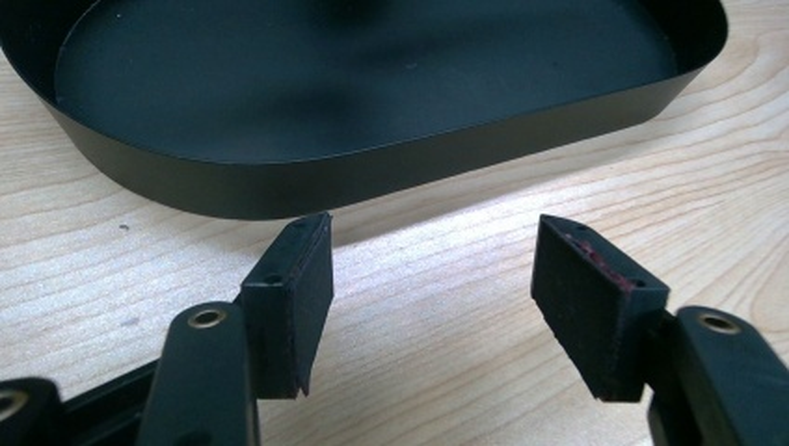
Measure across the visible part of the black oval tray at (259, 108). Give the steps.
Physical span ≈ 22.6 cm
Opposite edges: (49, 109), (661, 109)
Span in pixels = 661 - 49 = 612 px
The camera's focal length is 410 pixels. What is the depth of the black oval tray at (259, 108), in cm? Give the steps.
Depth = focal length · physical span / span in pixels = 410 · 22.6 / 612 = 15.1 cm
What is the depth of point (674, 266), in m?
0.149
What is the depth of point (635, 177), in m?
0.169
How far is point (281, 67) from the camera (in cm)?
16.5
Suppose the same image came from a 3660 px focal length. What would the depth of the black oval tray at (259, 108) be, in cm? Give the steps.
Depth = focal length · physical span / span in pixels = 3660 · 22.6 / 612 = 135.2 cm
